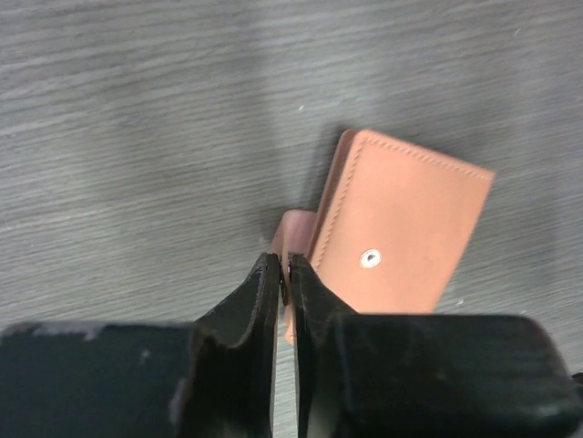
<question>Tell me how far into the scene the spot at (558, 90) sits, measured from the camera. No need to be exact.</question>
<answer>Around 176 millimetres.</answer>
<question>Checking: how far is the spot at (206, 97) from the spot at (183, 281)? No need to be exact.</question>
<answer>Around 83 millimetres.</answer>
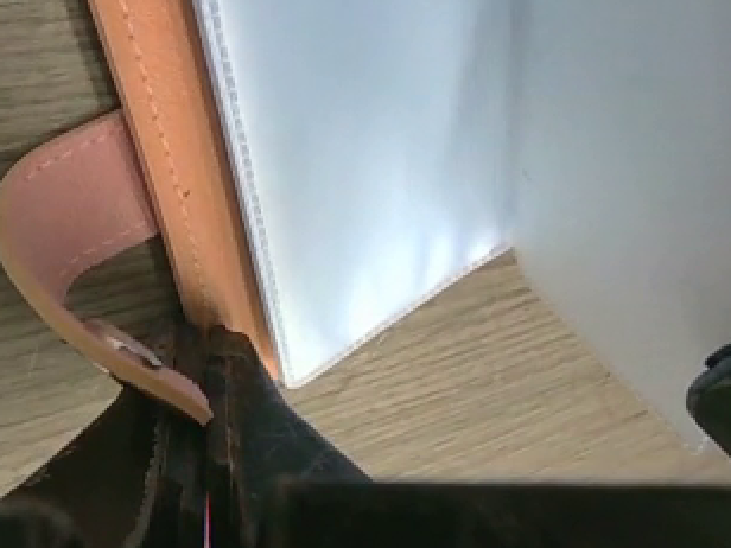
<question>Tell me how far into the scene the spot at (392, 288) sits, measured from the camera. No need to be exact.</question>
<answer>Around 159 millimetres.</answer>
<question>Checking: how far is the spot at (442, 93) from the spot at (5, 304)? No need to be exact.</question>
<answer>Around 71 millimetres.</answer>
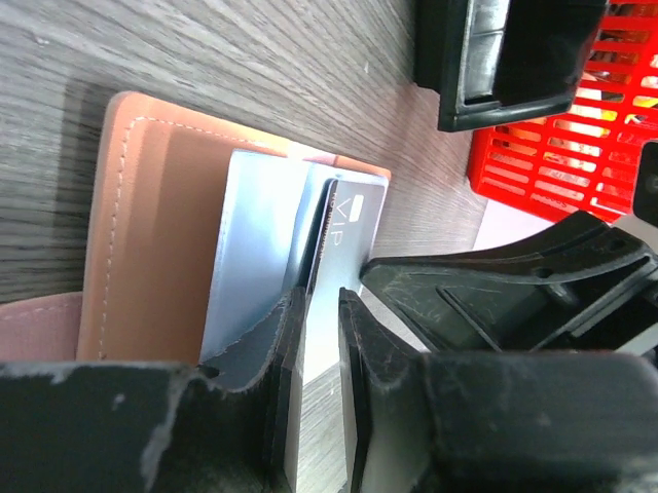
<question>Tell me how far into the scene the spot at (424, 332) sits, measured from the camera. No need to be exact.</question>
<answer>Around 199 millimetres.</answer>
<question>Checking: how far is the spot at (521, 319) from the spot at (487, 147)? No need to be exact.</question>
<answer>Around 247 millimetres.</answer>
